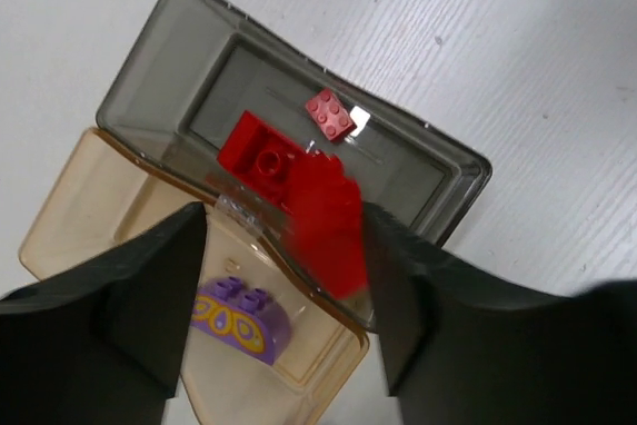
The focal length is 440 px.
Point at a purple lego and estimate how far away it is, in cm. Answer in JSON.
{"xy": [241, 316], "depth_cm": 21.3}
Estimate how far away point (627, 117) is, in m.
0.199
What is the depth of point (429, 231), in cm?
22.1
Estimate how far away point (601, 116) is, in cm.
20.2
